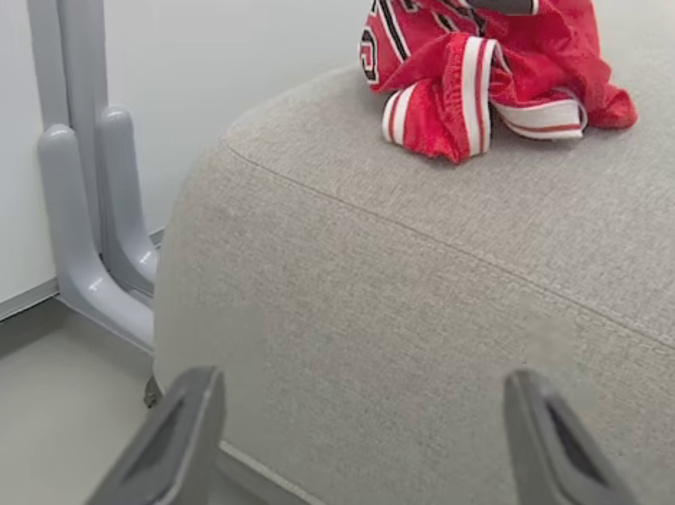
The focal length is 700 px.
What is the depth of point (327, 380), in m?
0.437
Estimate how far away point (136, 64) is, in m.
0.699
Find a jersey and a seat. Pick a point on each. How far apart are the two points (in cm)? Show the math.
Jersey: at (485, 29), depth: about 41.3 cm
Seat: at (645, 289), depth: about 36.3 cm
Offset across the image: about 17.4 cm
Depth offset = 41.3 - 36.3 = 5.0 cm
Straight-line distance = sqrt(offset across the image^2 + depth offset^2) = sqrt(17.4^2 + 5.0^2) = 18.1 cm
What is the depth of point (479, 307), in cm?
38.0
